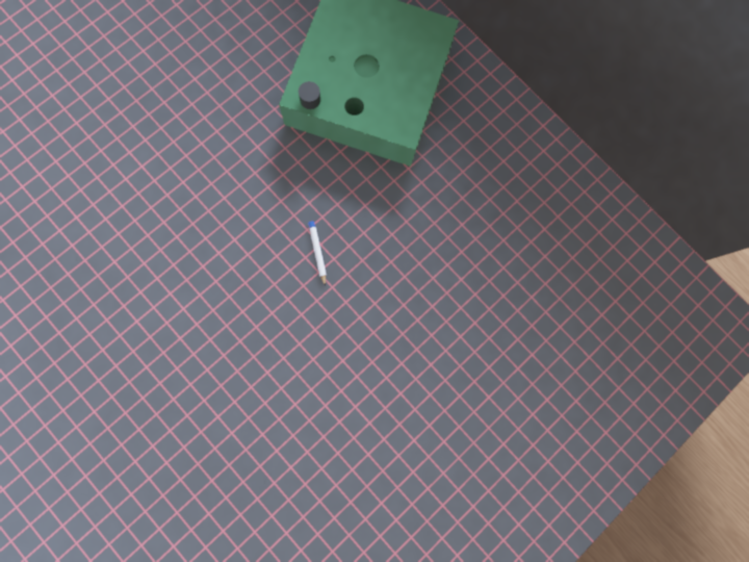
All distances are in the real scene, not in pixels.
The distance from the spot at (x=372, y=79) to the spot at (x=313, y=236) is 0.233 metres.
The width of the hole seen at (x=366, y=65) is 0.036 metres.
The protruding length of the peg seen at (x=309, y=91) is 0.022 metres.
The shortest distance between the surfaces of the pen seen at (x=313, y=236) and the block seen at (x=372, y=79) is 0.127 metres.
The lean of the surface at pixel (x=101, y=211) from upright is 90 degrees.
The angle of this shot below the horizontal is 80 degrees.
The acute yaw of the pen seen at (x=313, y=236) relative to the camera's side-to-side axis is 77 degrees.
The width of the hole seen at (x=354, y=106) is 0.027 metres.
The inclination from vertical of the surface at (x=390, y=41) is 90 degrees.
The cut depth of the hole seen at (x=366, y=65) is 0.007 metres.
